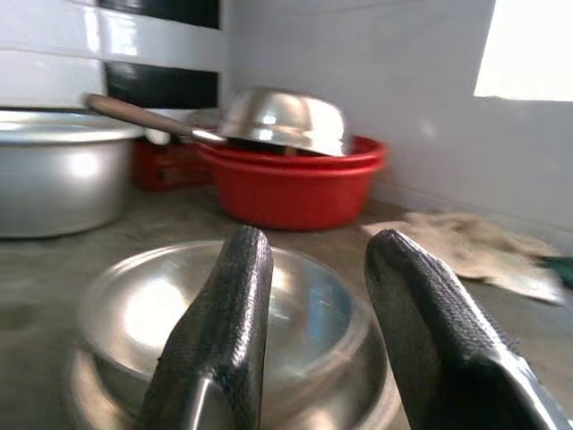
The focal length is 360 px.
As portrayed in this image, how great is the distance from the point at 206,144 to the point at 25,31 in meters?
0.45

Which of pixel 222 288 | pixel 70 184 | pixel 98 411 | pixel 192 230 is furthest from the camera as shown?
pixel 192 230

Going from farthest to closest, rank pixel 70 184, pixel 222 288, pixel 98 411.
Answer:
pixel 70 184 → pixel 98 411 → pixel 222 288

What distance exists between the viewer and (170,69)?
80.8 centimetres

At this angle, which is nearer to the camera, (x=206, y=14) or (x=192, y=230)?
(x=192, y=230)

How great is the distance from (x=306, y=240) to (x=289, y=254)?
207 mm

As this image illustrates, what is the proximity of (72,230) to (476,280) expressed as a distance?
45.8 centimetres

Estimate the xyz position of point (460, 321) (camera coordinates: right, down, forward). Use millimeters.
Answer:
(30, 19, 62)

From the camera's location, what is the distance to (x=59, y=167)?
0.38m

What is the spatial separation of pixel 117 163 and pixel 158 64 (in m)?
0.45

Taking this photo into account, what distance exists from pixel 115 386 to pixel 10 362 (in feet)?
0.40

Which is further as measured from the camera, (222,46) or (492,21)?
(222,46)

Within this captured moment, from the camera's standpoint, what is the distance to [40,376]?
8.85 inches

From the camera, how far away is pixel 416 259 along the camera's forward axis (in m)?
0.08

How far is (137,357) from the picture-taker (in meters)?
0.18

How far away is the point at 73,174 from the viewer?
0.39m

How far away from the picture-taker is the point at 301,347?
0.625ft

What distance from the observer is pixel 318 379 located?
0.532ft

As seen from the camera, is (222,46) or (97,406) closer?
(97,406)

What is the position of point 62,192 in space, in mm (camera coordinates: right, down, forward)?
(-246, -20, 392)

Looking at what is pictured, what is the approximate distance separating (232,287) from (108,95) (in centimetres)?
80.0

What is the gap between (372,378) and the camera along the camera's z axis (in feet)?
0.68

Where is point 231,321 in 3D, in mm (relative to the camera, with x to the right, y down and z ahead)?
(-10, 19, 62)
